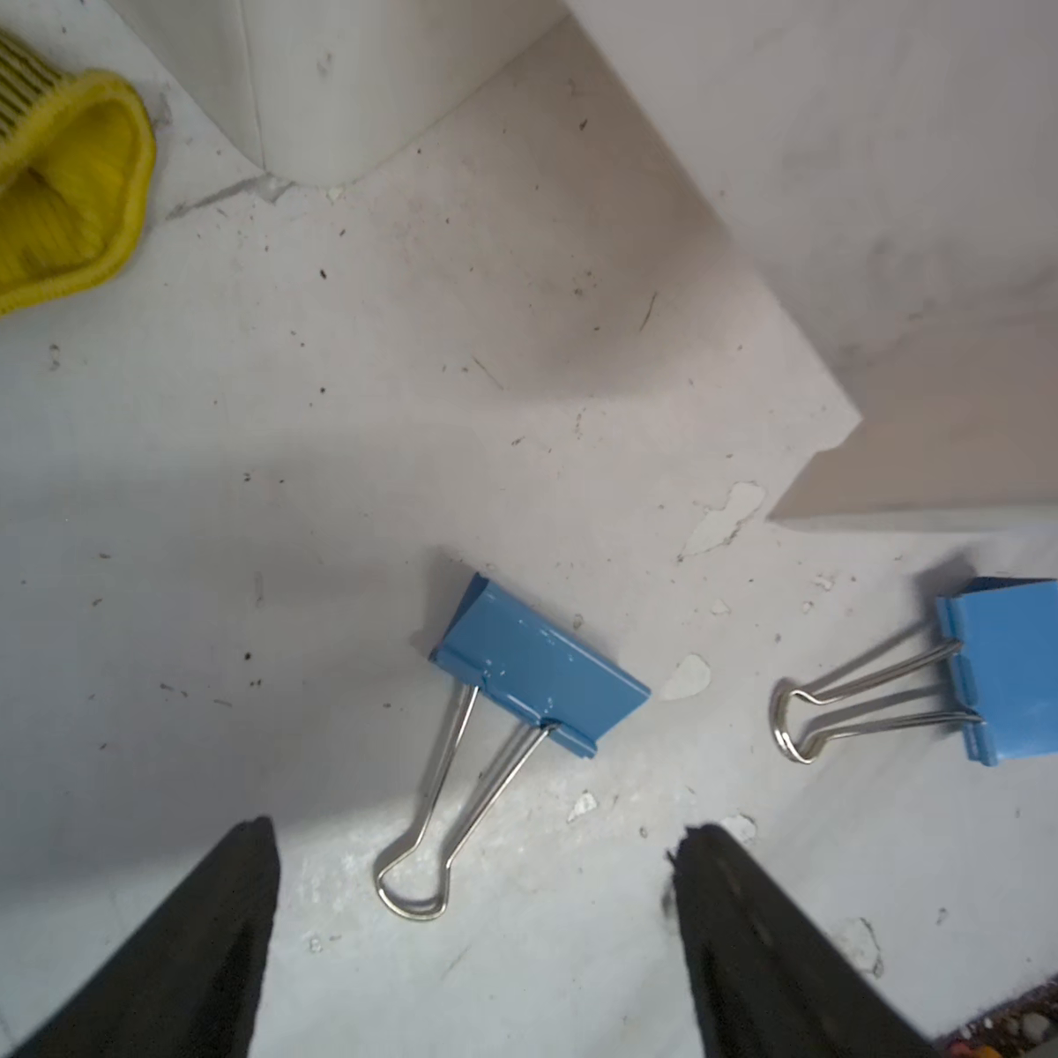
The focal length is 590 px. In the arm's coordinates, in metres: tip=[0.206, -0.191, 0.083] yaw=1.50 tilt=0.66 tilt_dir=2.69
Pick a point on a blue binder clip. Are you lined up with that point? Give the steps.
Blue binder clip: at (538, 677)
Going straight down, the gripper lands at: (421, 759)
Gap right in the image ≈ 0.029 m
Gap up in the image ≈ 0.020 m
Image right, in the arm's axes = (cos(yaw), sin(yaw)) = (cos(1.50), sin(1.50)) = (0.071, 0.997)
Image up, in the arm's axes = (-sin(yaw), cos(yaw)) = (-0.997, 0.071)
Move = gap right · image right + gap up · image up = 0.029 · (0.071, 0.997) + 0.020 · (-0.997, 0.071) = (-0.018, 0.030) m
New position = tip + move = (0.206, -0.191) + (-0.018, 0.030) = (0.188, -0.161) m
Distance to move = √((-0.018)² + 0.030²) = 0.035 m
Lined up (within 0.02 m)? 0.035 ≥ 0.02, so no
